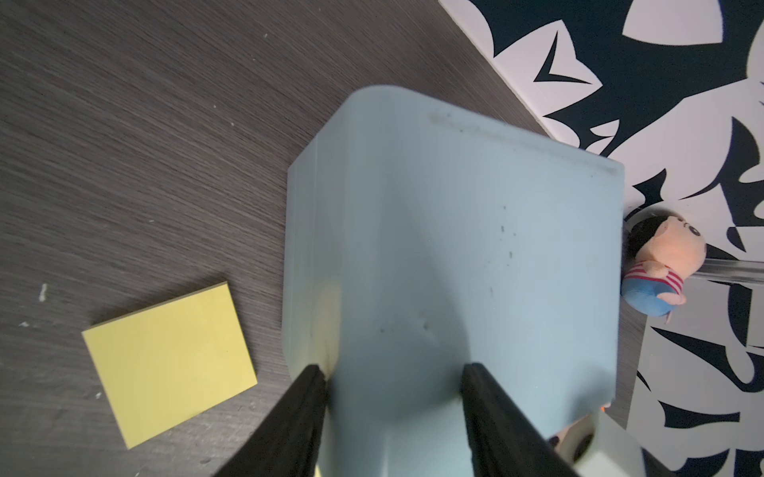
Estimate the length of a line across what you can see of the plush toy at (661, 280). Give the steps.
Physical size ≈ 16.8 cm
Edges: (657, 316), (671, 216)
Apparent size = √((671 − 657)² + (316 − 216)²) = 101 px
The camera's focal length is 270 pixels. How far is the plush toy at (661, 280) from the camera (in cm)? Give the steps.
Distance = focal length × physical size ÷ apparent size = 270 × 16.8 ÷ 101 = 44.9 cm
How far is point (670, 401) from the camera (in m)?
0.557
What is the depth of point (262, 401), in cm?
21.5
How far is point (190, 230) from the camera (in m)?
0.189
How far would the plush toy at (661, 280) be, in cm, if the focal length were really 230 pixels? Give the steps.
Distance = focal length × physical size ÷ apparent size = 230 × 16.8 ÷ 101 = 38.3 cm
